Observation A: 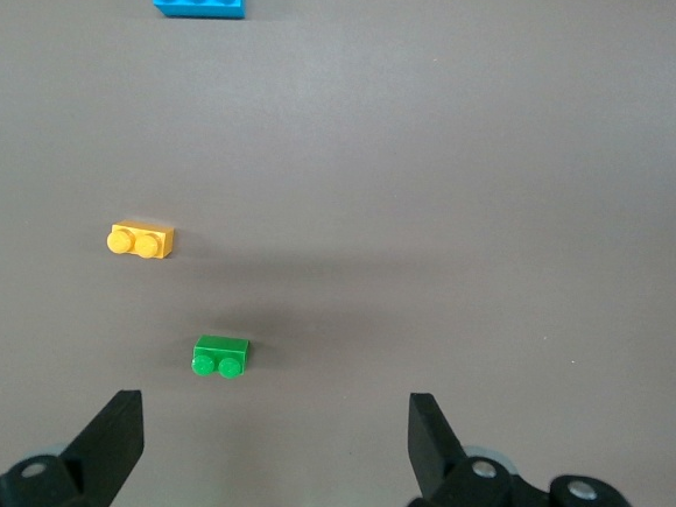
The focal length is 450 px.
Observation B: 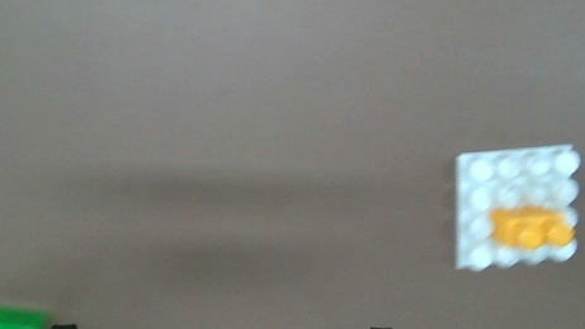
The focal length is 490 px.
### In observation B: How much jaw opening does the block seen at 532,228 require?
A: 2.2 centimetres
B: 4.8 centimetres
B

